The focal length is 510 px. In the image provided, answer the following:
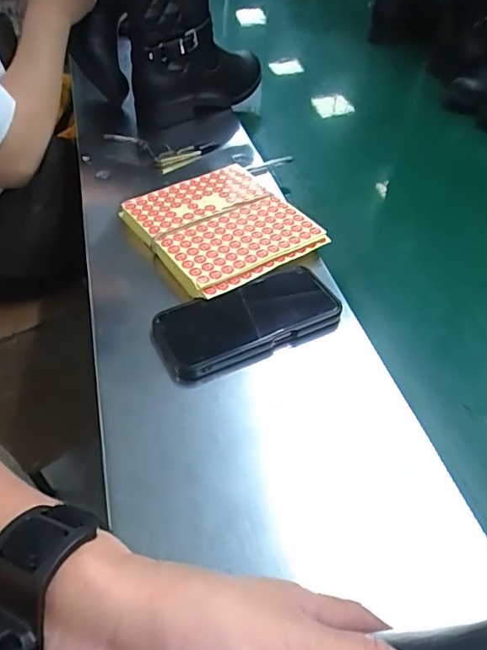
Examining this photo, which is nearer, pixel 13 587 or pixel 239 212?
pixel 13 587

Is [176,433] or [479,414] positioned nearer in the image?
[176,433]

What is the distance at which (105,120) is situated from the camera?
0.862 meters

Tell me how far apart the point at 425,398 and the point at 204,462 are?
0.678 feet

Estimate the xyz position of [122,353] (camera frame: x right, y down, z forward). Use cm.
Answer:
(-10.8, 2.5, 45.8)

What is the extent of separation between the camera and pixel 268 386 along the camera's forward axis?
1.416 feet

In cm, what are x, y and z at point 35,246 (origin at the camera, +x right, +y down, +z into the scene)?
(-32.8, -12.4, 80.1)

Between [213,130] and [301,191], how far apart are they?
0.241 m

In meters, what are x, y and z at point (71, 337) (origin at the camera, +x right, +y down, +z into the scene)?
(-0.291, 0.021, 0.860)

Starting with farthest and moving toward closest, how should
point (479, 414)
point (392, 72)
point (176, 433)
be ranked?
point (392, 72), point (479, 414), point (176, 433)

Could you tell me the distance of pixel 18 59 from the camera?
0.736 metres

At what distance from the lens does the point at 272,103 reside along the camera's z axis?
937 mm

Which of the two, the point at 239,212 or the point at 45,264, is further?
the point at 45,264

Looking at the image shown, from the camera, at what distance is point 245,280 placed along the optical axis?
0.504 meters

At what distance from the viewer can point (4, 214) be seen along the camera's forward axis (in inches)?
30.18

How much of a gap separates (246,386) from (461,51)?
80.2 centimetres

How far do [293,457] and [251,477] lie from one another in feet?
0.136

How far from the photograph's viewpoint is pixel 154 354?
456 mm

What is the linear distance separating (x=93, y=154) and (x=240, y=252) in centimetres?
35.2

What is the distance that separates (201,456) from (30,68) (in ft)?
2.253

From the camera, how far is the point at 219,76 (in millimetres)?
795

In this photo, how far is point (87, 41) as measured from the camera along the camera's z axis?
0.731 metres

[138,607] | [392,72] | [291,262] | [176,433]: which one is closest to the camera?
[138,607]
